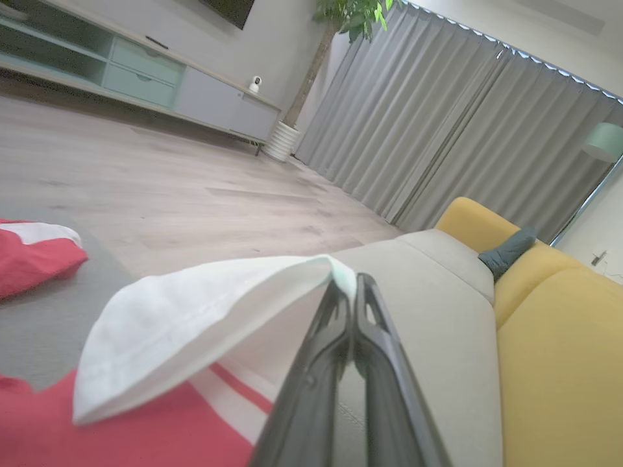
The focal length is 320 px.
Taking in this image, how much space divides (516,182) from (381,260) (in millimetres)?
2774

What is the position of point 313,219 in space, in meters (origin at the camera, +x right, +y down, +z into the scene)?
(0.019, -0.097, 2.301)

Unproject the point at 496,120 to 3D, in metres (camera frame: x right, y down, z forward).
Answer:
(1.843, -1.140, 3.088)

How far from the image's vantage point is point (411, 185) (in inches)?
136.64

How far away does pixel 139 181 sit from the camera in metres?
1.55

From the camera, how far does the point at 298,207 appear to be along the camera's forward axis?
7.753ft

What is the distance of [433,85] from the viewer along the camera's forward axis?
3384 mm

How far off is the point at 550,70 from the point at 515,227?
1.74 m

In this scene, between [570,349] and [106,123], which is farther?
[106,123]

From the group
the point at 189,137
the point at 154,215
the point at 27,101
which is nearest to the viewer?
the point at 154,215

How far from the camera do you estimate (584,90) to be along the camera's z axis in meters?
2.71

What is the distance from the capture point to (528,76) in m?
2.94

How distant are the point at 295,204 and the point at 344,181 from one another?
1654mm

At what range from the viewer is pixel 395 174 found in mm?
3613

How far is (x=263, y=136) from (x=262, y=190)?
3.268 ft

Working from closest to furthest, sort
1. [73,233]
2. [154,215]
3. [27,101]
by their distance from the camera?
1. [73,233]
2. [154,215]
3. [27,101]

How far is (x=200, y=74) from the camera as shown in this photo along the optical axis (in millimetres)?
2313

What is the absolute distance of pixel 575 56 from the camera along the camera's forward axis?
8.857 ft

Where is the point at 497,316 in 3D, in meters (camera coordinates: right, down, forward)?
(0.821, 0.367, 1.306)

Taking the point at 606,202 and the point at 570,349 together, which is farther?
the point at 606,202

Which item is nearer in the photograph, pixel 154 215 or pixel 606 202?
pixel 154 215

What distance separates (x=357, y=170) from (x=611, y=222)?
255.5 centimetres

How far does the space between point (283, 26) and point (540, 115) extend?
2.54 m
